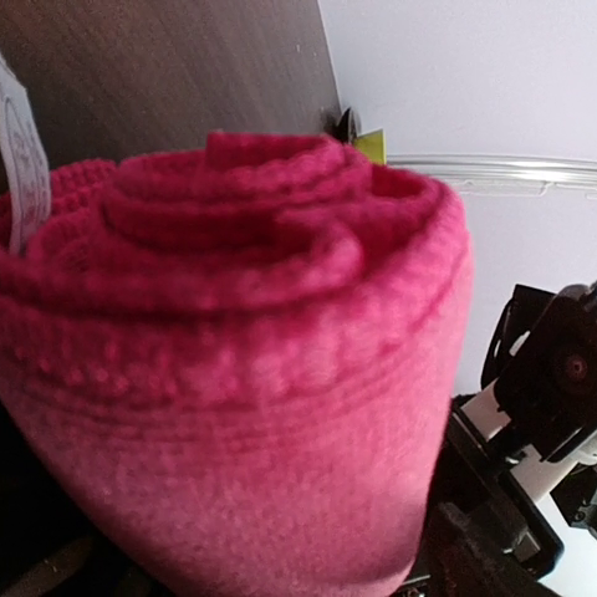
Q1. If I want the fingers aimed exactly at the white care label, how do I shift them without going forward, in centimeters? A rough figure will do.
A1. 5 cm to the left and 9 cm up should do it.

Q2. Is the fingertip distance to the pink towel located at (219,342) shorter than 5.2 cm?
A2. No

